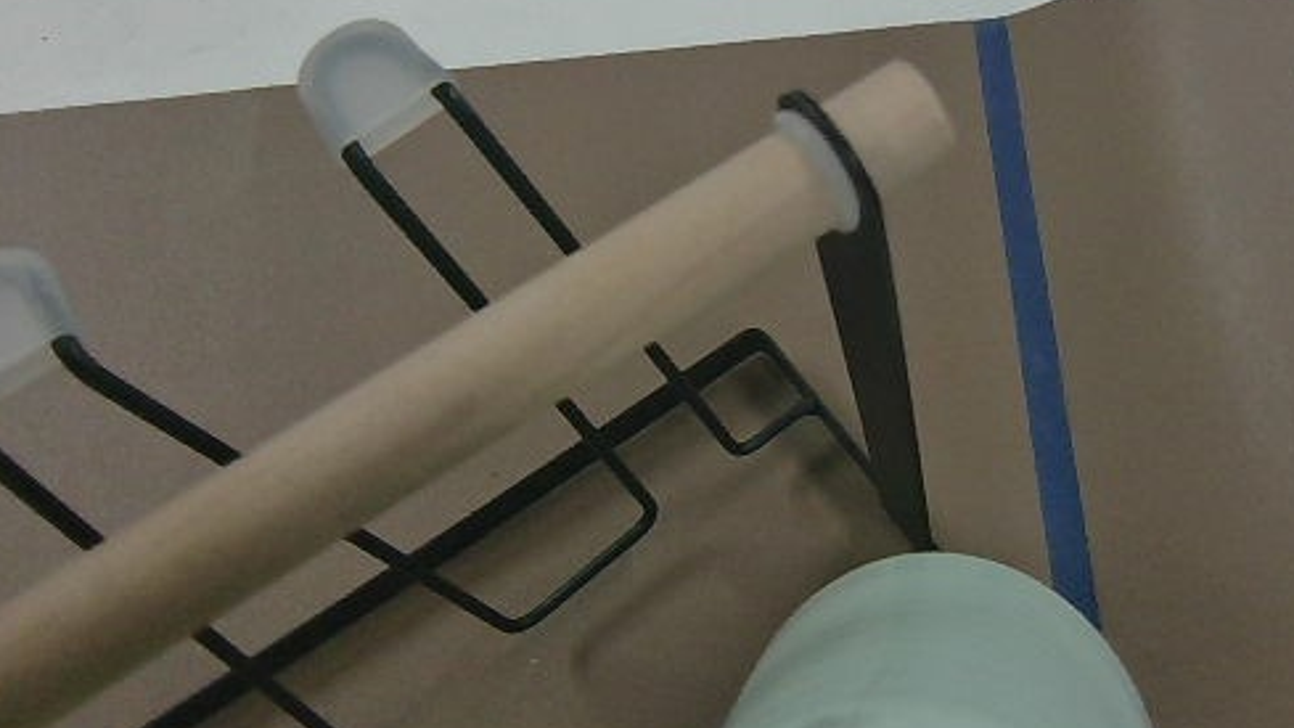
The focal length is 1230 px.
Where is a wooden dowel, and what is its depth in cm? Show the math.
Position in the image: (120, 602)
Edge pixels: (351, 389), (413, 488)
Size in the image = √((413 − 351)² + (488 − 389)²) = 117 px
Physical size ≈ 1.3 cm
Distance = focal length × physical size / size in the image = 1230 × 1.3 / 117 = 13.7 cm
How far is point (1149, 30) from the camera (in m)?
0.37
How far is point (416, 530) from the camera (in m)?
0.32
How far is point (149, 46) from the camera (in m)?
0.55
